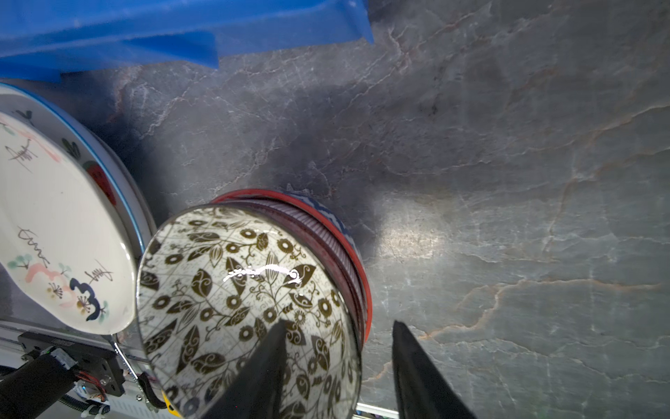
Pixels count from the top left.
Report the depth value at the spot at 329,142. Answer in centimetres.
15.9 cm
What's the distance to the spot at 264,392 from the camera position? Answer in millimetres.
79 mm
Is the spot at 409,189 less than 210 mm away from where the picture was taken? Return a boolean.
true
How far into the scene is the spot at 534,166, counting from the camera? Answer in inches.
5.2 in
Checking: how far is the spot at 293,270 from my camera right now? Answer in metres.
0.147 m
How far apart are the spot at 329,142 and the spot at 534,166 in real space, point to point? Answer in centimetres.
12.1 cm
